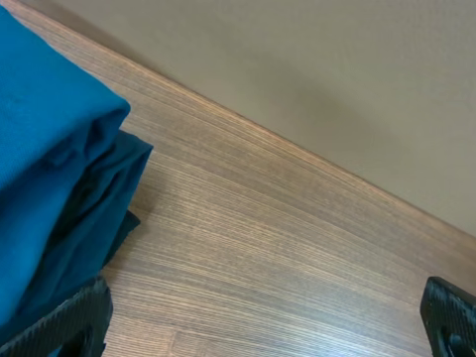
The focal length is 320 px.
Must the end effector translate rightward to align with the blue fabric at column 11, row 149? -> No.
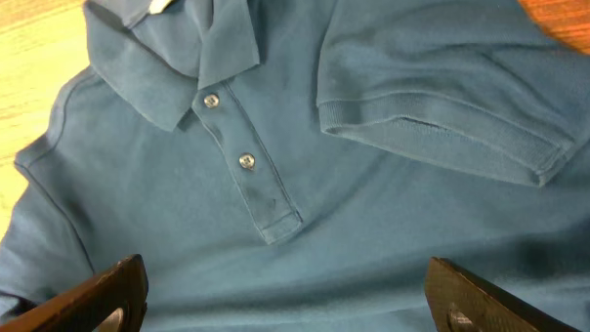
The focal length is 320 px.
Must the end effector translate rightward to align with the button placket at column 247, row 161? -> No.
